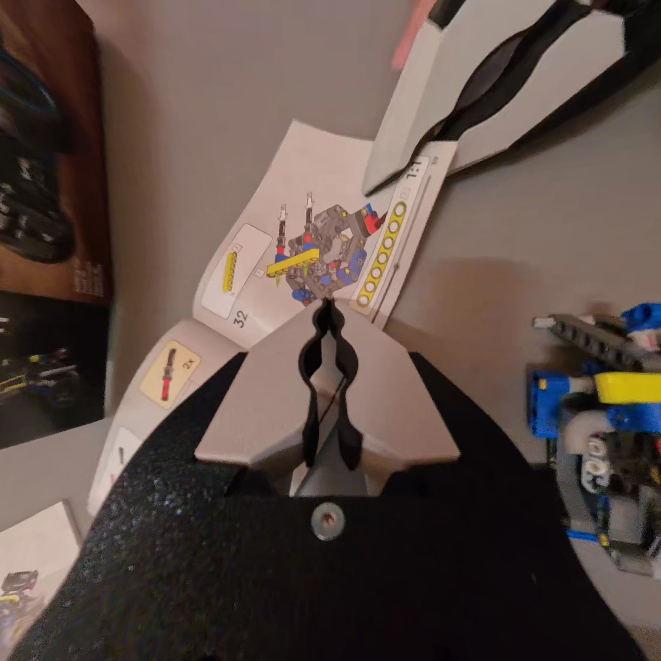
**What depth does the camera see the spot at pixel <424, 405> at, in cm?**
Approximately 7.7 cm.

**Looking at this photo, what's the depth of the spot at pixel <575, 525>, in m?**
It's roughly 0.115 m from the lens.

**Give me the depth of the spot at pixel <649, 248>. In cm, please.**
Roughly 13.4 cm.

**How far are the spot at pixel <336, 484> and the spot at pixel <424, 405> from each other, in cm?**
It comes to 9.8 cm.

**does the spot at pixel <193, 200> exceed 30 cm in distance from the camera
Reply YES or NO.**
NO

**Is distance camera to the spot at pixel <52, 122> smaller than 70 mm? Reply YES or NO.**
NO

